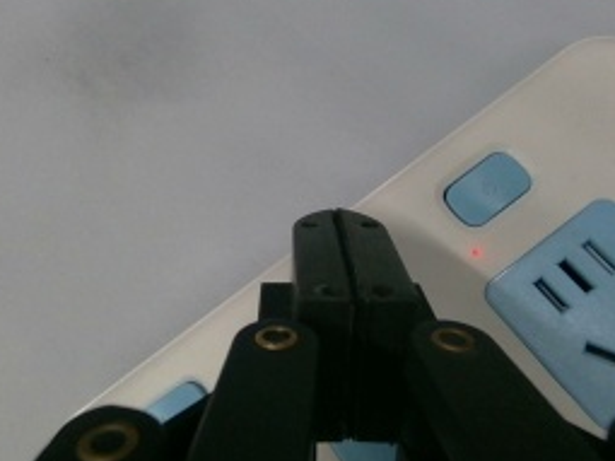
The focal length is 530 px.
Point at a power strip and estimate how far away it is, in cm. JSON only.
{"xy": [592, 237], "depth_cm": 10.6}
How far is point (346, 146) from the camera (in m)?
0.153
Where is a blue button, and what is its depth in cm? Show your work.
Pixel: (493, 184)
Endpoints: (456, 213), (519, 164)
Span in the image = sqrt((519 - 456)**2 + (213 - 164)**2) = 80 px
Physical span ~ 1.8 cm
Depth = focal length * physical span / span in the image = 530 * 1.8 / 80 = 11.9 cm
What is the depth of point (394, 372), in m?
0.075
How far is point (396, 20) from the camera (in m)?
0.165
